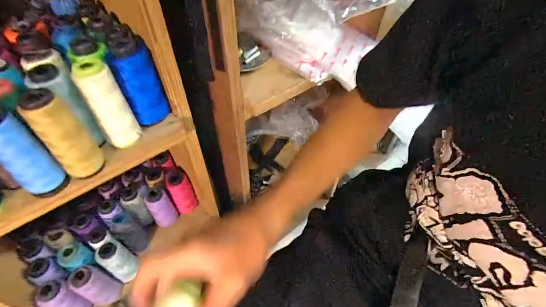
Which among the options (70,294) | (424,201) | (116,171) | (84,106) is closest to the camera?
(424,201)

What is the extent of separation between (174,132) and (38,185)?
170 mm

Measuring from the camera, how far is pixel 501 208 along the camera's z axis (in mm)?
191

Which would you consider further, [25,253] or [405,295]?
[25,253]

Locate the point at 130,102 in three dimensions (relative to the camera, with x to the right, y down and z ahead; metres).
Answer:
(-0.187, -0.066, 0.370)

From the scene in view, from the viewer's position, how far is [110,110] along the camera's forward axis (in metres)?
0.347

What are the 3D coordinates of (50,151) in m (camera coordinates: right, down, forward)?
(-0.248, -0.003, 0.310)

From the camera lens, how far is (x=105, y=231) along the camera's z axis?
0.527 meters

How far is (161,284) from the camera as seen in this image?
0.752 feet

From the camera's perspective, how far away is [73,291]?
1.530ft

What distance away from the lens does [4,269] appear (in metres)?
0.470

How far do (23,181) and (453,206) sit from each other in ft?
1.416

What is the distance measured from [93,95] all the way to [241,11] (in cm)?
35.3

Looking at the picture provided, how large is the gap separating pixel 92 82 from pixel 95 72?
0.012m

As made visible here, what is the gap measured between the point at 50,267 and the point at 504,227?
0.640 metres

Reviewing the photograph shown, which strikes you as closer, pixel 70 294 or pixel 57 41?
pixel 57 41

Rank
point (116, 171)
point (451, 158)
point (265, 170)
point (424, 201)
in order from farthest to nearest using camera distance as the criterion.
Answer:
point (265, 170) → point (116, 171) → point (424, 201) → point (451, 158)

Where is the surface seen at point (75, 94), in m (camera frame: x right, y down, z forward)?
(-0.230, -0.069, 0.325)

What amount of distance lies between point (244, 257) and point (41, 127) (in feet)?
0.806

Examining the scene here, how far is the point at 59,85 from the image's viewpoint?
1.003 ft

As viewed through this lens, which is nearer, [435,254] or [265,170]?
[435,254]

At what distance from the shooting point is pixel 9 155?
283 mm

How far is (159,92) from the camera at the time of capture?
396 mm
